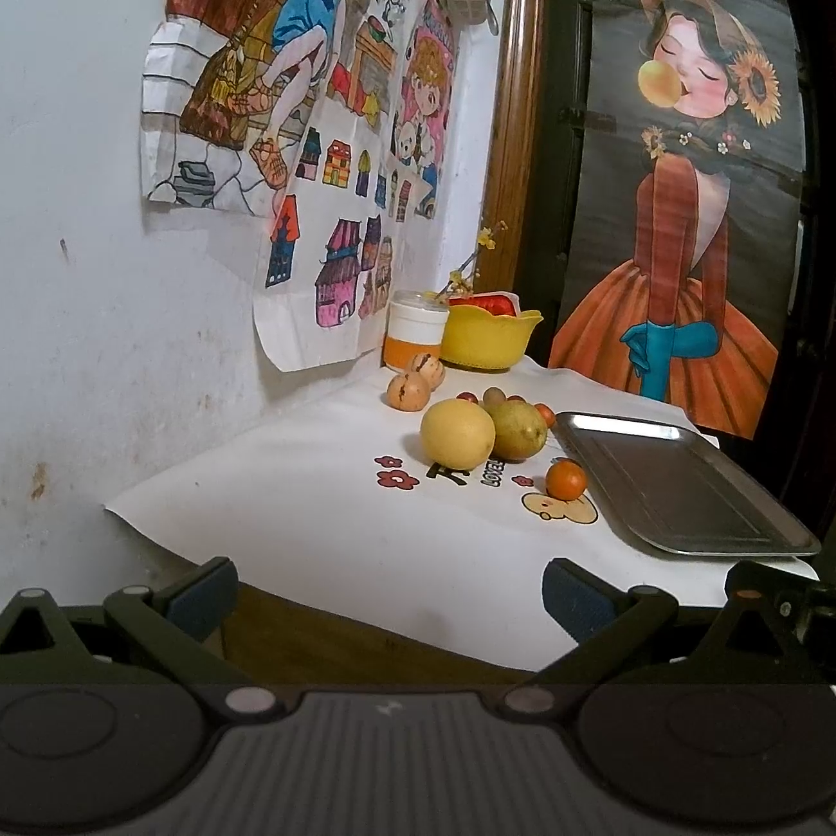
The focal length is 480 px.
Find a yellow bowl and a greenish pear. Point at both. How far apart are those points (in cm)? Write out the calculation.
Yellow bowl: pixel (486, 338), depth ~ 68.4 cm
Greenish pear: pixel (519, 428), depth ~ 38.3 cm
Difference across the image ~ 14.9 cm
Depth difference = 68.4 - 38.3 = 30.1 cm
Straight-line distance = sqrt(difference across the image**2 + depth difference**2) = sqrt(14.9**2 + 30.1**2) = 33.6 cm
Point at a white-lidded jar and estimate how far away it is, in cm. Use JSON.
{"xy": [415, 328], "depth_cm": 63.0}
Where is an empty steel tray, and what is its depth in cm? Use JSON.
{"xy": [676, 489], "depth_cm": 39.7}
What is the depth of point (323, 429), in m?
0.414
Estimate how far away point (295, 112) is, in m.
0.316
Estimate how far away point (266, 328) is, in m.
0.373
